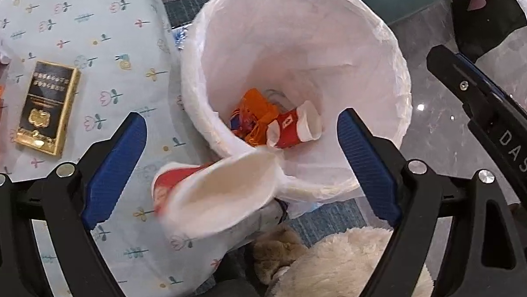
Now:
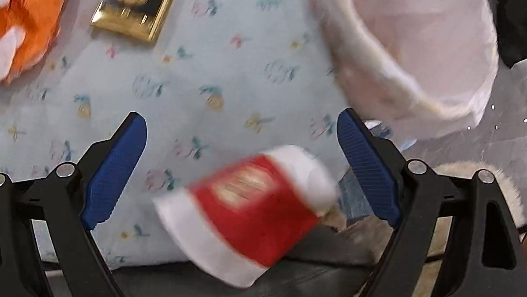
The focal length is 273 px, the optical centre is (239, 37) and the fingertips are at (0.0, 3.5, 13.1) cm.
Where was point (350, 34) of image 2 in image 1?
[208, 140]
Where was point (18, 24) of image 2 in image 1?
out of view
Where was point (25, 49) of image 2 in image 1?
out of view
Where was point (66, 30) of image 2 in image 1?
[2, 144]
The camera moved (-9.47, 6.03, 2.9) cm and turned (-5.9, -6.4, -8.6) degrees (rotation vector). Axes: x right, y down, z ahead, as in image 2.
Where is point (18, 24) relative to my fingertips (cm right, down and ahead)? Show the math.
Same point in image 1: out of view, so can't triangulate
Depth ≈ 17.1 cm
Right of the camera ≈ -18.4 cm
Down from the camera ≈ -1.0 cm
From the fingertips = (right, down, depth) − fingertips = (-18.4, -1.0, 17.1) − (0.0, 3.5, 13.1) = (-18.4, -4.5, 4.0) cm
Would the fingertips close on that exact spot? no
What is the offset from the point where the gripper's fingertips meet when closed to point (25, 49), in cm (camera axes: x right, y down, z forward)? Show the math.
Same point in image 1: out of view, so can't triangulate
Depth ≈ 15.8 cm
Right of the camera ≈ -16.1 cm
Down from the camera ≈ 0.9 cm
From the fingertips = (right, down, depth) − fingertips = (-16.1, 0.9, 15.8) − (0.0, 3.5, 13.1) = (-16.1, -2.6, 2.7) cm
Would the fingertips close on that exact spot? no
